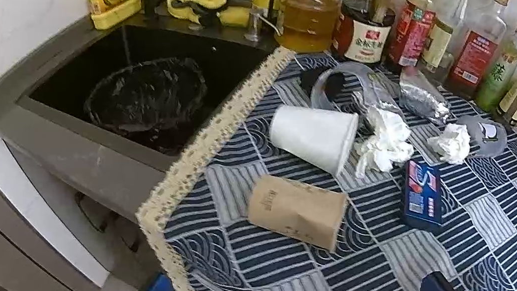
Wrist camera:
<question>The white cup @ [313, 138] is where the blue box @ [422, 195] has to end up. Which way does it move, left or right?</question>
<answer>left</answer>
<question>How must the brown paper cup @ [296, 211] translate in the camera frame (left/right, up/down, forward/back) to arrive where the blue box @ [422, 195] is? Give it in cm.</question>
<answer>15.1 cm right; 1.3 cm up; 7.1 cm forward</answer>
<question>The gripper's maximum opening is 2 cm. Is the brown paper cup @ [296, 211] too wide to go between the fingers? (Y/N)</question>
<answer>Y</answer>
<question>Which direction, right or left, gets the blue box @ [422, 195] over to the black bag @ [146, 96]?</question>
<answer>left</answer>
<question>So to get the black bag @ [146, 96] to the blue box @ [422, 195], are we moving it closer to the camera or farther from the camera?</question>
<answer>closer</answer>
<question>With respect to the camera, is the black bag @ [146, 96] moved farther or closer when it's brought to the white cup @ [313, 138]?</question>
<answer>closer</answer>
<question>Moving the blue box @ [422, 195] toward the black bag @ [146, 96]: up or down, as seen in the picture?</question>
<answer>up</answer>
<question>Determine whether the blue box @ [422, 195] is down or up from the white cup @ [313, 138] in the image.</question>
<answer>down</answer>
